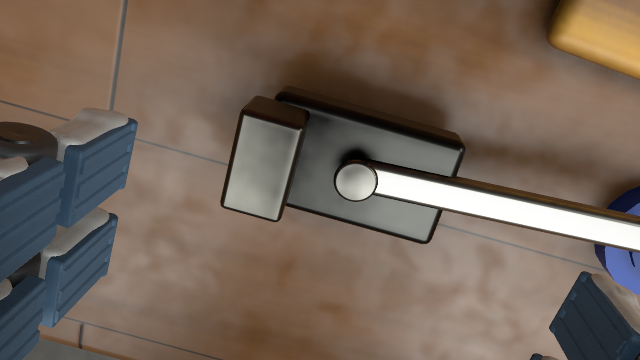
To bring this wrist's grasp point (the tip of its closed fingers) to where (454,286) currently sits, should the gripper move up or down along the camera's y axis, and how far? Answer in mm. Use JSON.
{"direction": "down", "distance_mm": 42}

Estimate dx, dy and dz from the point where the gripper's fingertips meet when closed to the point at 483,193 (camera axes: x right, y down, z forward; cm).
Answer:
(7.7, -1.8, 12.1)

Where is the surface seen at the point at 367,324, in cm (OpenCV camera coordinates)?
(3.1, 9.4, 35.2)

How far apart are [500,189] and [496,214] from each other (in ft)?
0.042

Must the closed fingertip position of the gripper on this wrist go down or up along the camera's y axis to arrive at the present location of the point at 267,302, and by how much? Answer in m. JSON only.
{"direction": "down", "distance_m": 0.055}

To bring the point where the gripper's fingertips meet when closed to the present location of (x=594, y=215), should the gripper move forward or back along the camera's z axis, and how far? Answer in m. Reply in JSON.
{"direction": "forward", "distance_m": 0.121}

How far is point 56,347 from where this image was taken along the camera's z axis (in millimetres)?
1285

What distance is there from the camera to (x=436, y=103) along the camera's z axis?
29.9 centimetres

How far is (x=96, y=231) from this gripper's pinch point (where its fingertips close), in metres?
0.063

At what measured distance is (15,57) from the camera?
0.307 metres

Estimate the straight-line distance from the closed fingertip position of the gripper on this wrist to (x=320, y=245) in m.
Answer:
0.187

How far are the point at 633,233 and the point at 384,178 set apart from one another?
0.419 feet

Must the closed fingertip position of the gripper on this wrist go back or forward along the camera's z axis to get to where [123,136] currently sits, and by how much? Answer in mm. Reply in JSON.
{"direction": "back", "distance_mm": 18}

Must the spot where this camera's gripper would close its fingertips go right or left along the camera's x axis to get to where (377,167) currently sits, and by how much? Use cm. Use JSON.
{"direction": "right", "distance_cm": 2.5}

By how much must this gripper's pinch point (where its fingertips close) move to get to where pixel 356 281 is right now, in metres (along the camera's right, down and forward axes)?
(0.019, 0.039, 0.193)

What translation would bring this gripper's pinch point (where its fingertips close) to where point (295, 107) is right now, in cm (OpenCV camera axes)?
(-1.6, -6.0, 11.5)

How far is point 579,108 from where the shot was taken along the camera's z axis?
0.294 metres

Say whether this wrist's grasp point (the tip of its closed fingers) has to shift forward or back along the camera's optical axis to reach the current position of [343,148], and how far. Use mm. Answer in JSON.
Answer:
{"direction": "forward", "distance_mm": 123}

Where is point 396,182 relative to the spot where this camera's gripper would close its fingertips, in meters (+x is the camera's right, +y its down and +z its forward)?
(0.034, -0.024, 0.122)
